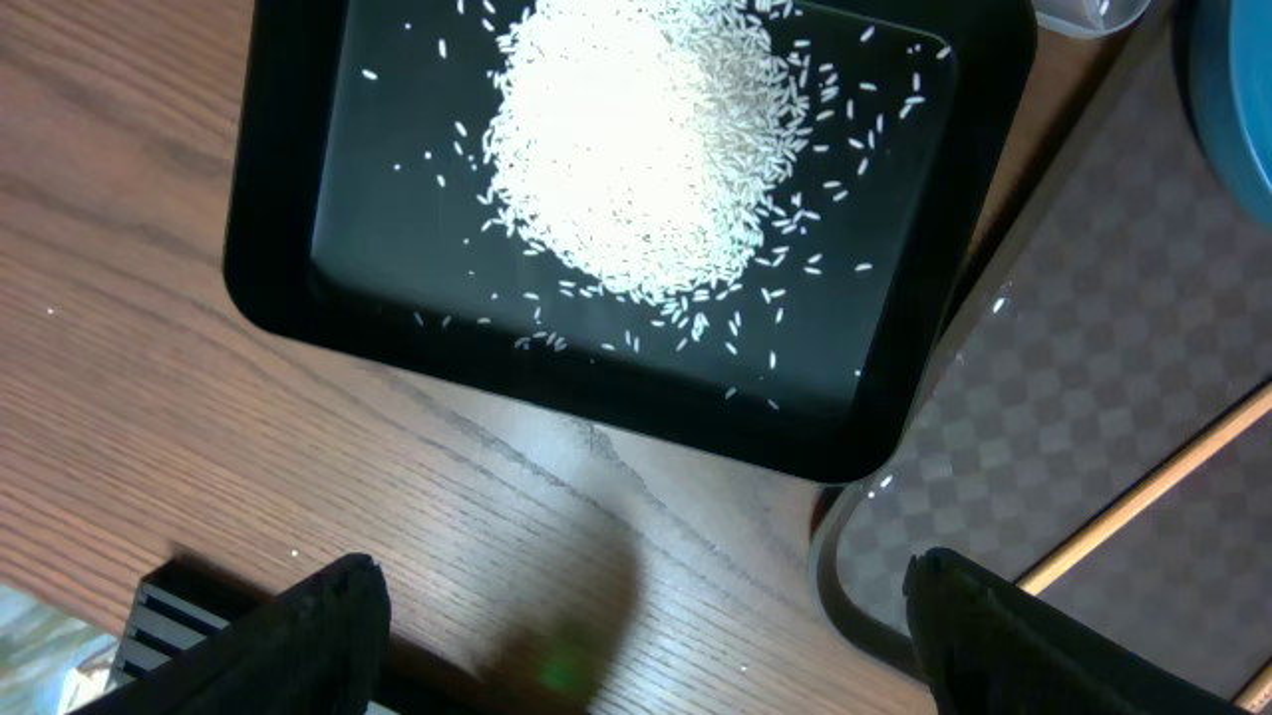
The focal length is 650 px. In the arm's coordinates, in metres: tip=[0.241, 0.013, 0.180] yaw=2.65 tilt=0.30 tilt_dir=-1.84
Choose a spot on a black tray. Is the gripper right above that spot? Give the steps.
Black tray: at (354, 267)
Going straight down, the gripper lands at: (669, 367)
Offset right in the picture ≈ -0.141 m
Offset up in the picture ≈ 0.043 m
Picture right, in the arm's axes = (cos(yaw), sin(yaw)) = (cos(2.65), sin(2.65)) = (-0.882, 0.472)
Picture up, in the arm's axes = (-sin(yaw), cos(yaw)) = (-0.472, -0.882)
Move = offset right · picture right + offset up · picture up = -0.141 · (-0.882, 0.472) + 0.043 · (-0.472, -0.882) = (0.104, -0.104) m
Goal = tip + move = (0.241, 0.013) + (0.104, -0.104) = (0.345, -0.091) m
Distance to move = √(0.104² + (-0.104)²) = 0.147 m
Lined up (within 0.02 m)? 0.147 ≥ 0.02, so no
